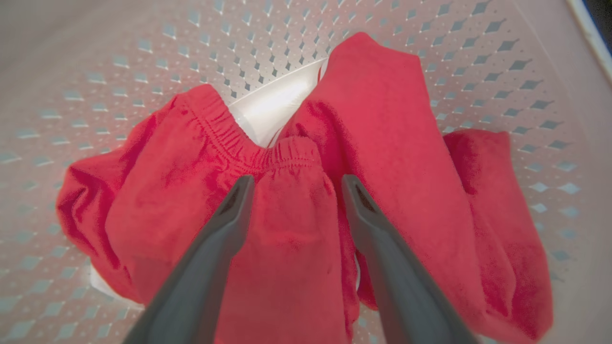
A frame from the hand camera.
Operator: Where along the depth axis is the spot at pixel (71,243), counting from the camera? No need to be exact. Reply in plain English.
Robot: The depth of the spot at pixel (71,243) is 5 inches.
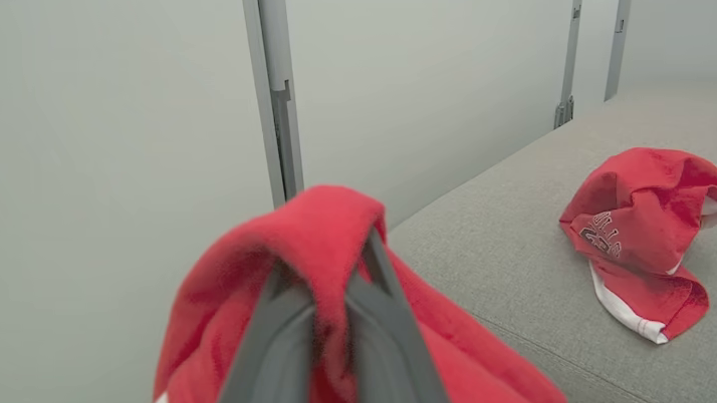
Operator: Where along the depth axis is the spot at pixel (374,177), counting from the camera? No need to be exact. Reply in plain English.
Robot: The depth of the spot at pixel (374,177) is 40 inches.
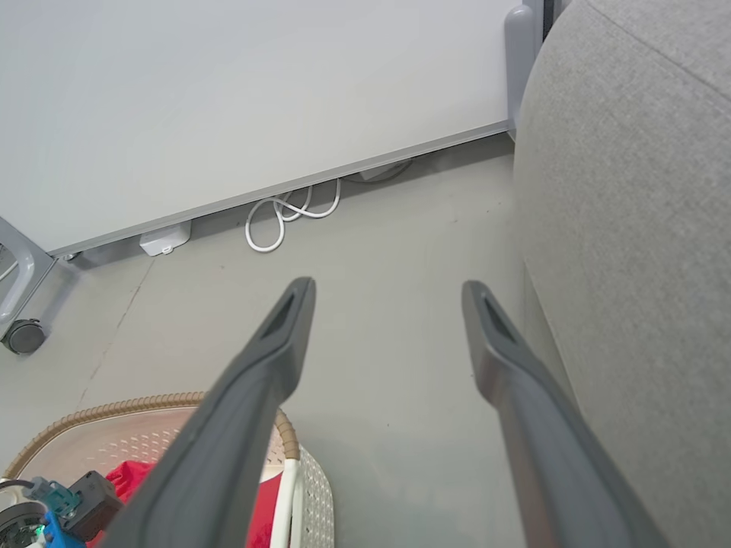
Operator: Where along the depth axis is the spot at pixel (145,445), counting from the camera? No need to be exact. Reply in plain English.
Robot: The depth of the spot at pixel (145,445) is 15 inches.
